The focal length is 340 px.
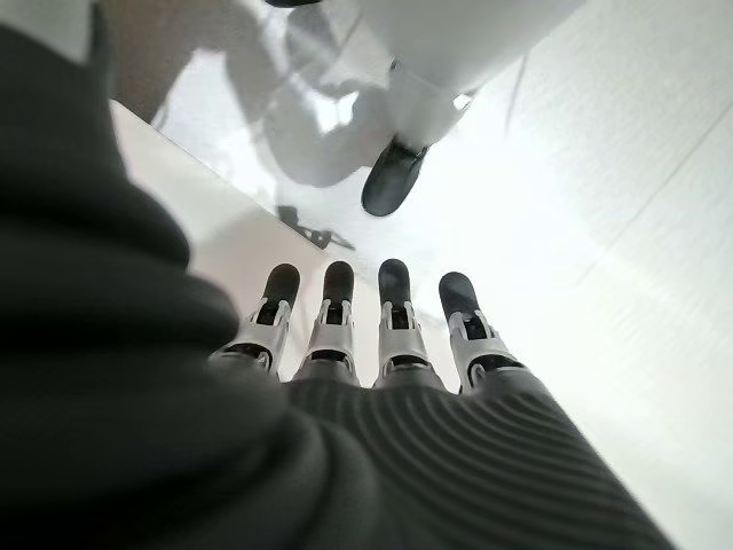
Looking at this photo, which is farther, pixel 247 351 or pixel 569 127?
pixel 569 127

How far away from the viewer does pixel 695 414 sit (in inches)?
19.16

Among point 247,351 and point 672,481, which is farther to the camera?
point 672,481

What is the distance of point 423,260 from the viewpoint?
53.7 centimetres

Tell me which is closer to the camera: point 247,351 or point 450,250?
point 247,351

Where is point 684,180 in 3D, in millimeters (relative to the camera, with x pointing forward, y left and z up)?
(478, -492, 135)

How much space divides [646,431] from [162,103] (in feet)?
2.955

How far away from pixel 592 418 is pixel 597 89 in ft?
1.574

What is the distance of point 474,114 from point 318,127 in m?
0.230

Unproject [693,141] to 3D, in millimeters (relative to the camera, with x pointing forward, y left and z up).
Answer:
(469, -498, 188)

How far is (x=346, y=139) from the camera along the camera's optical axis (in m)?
0.530

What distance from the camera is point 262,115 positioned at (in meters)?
0.540

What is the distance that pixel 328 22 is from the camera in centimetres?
50.9

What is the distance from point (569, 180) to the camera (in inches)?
19.60

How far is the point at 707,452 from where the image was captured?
0.486m

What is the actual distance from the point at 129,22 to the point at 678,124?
0.833 metres

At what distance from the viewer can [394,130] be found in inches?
20.34

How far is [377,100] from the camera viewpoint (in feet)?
1.696

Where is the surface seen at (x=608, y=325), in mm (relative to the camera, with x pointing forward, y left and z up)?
(512, -406, -75)

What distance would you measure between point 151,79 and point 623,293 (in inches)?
31.50

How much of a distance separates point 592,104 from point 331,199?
0.392 metres
